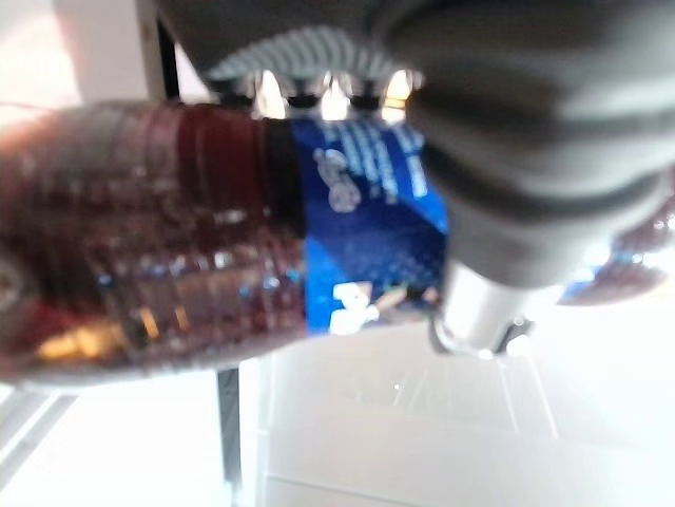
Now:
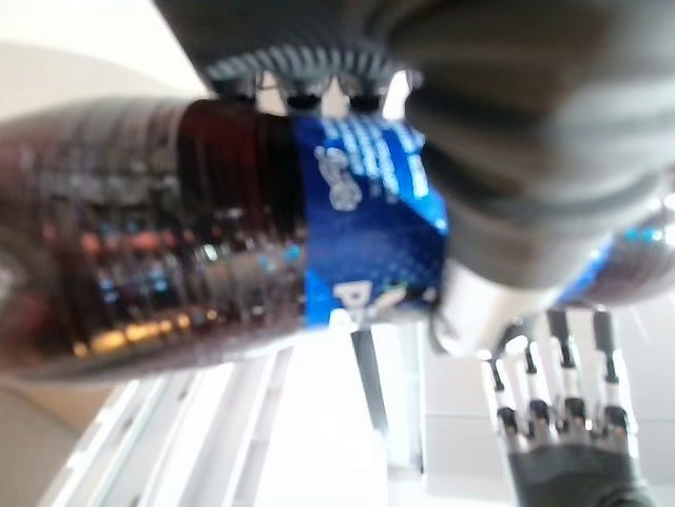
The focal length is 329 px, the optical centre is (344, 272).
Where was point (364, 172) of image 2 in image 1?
moved
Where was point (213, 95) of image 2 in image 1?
on the gripper
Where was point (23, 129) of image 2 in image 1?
moved
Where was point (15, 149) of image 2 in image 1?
moved
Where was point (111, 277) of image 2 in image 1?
moved
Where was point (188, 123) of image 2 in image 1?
on the gripper
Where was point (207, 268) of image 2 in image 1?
moved
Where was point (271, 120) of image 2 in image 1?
on the gripper
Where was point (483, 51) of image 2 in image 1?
on the gripper
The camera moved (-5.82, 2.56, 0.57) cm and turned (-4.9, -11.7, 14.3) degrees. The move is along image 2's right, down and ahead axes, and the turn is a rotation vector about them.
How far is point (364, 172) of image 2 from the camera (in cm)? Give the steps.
Match in image 1: it moved, so can't triangulate
Estimated depth ~ 8.0 cm
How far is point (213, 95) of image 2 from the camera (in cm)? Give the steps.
Match in image 1: it moves with the camera, so can't triangulate
Estimated depth ~ 8.4 cm
